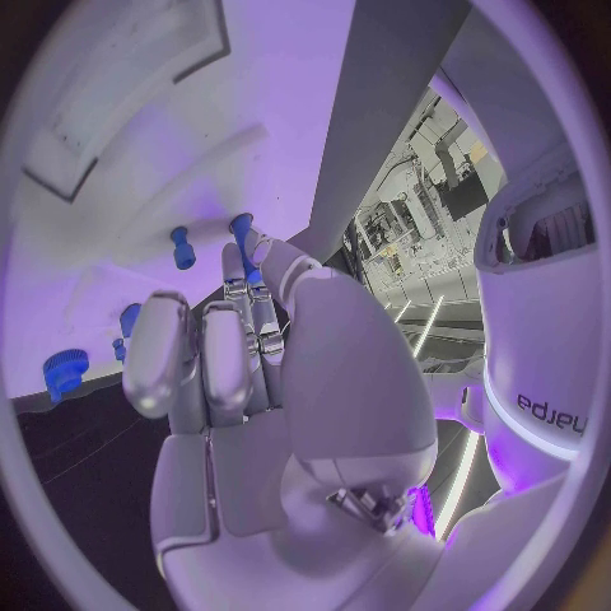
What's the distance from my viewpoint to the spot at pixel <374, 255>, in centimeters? 301
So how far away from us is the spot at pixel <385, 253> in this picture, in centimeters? 310
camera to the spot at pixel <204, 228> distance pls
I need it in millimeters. 111
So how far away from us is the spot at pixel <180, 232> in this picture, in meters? 0.09
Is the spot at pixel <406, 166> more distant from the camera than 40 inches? Yes.
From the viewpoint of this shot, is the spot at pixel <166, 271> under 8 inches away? Yes.
